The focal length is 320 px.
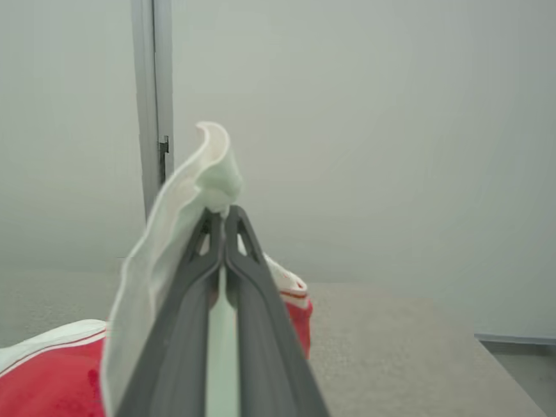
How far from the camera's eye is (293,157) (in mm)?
635

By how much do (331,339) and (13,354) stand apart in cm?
30.1

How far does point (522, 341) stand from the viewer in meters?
0.872

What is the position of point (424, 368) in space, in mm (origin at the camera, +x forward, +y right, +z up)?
(330, 140, -155)

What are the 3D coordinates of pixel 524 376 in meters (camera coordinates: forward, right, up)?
(0.787, 0.557, -0.381)

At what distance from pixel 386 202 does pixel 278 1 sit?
0.439 meters

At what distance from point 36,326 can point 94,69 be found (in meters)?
0.458

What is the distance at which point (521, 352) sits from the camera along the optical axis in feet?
2.820

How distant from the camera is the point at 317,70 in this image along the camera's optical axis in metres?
0.580

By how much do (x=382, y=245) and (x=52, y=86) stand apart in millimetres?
751

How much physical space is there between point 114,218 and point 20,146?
0.239 metres

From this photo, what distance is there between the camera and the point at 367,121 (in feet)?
2.056

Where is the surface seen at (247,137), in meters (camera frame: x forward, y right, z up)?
(0.610, -0.061, 0.139)

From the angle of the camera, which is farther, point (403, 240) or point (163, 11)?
point (403, 240)

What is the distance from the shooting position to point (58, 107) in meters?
0.539

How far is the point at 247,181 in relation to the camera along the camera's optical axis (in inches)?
25.21

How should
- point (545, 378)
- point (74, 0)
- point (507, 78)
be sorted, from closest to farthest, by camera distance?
point (74, 0)
point (507, 78)
point (545, 378)

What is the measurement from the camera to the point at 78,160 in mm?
583

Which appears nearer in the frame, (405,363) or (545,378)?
(405,363)

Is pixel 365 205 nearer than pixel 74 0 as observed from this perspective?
No

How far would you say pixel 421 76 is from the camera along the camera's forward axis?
0.606 metres

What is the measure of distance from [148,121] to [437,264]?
698 millimetres

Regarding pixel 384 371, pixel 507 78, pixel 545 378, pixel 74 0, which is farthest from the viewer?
pixel 545 378
